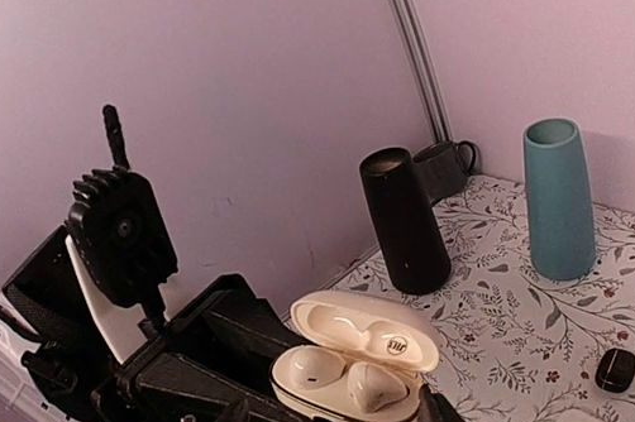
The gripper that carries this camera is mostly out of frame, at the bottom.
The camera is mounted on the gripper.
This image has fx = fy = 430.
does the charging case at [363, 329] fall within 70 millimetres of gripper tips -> yep
